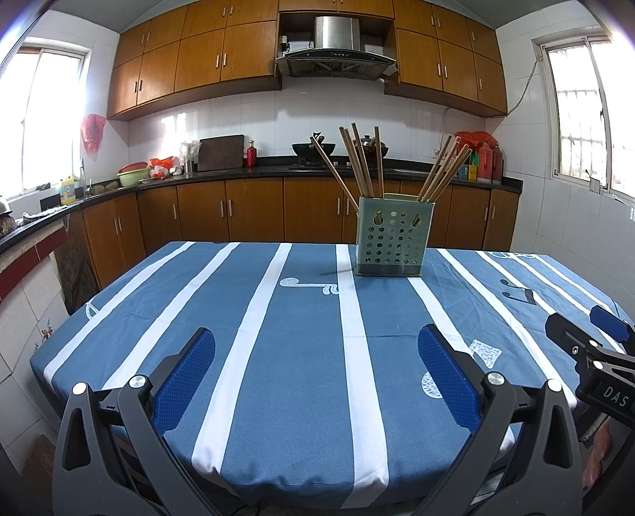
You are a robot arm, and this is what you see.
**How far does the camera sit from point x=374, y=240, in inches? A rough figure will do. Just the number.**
16

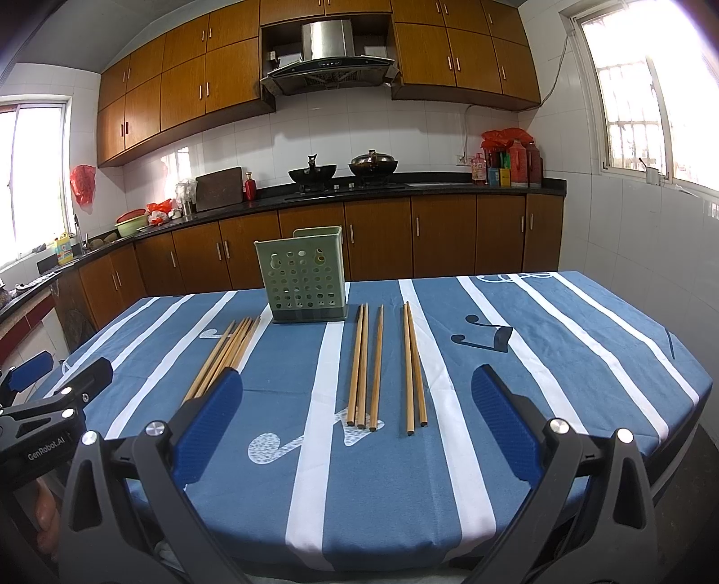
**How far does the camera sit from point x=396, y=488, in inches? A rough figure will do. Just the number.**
7

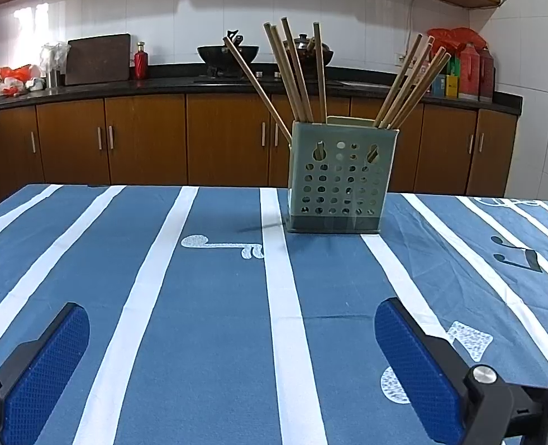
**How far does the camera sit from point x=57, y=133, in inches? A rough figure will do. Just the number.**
54

